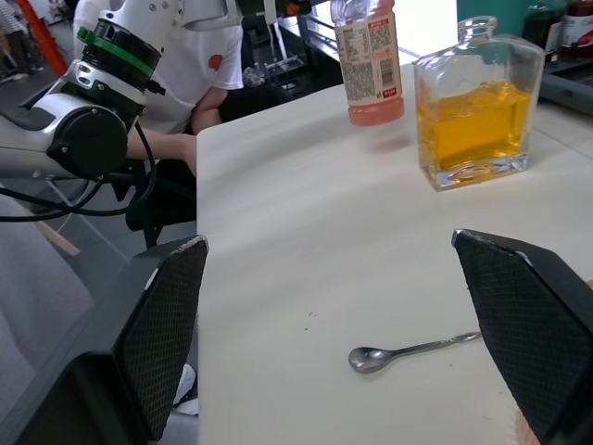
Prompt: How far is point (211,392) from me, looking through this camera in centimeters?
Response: 25.0 cm

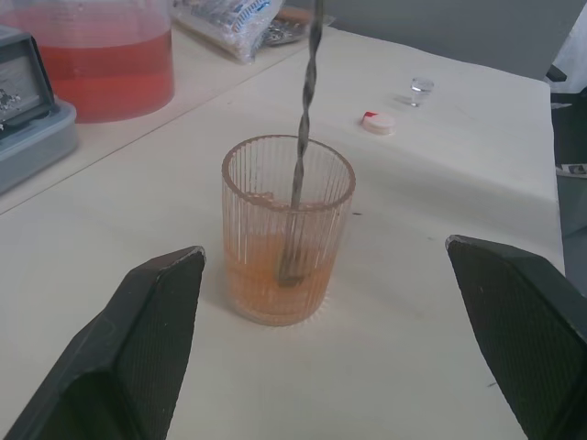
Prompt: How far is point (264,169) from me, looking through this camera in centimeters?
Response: 21.0 cm

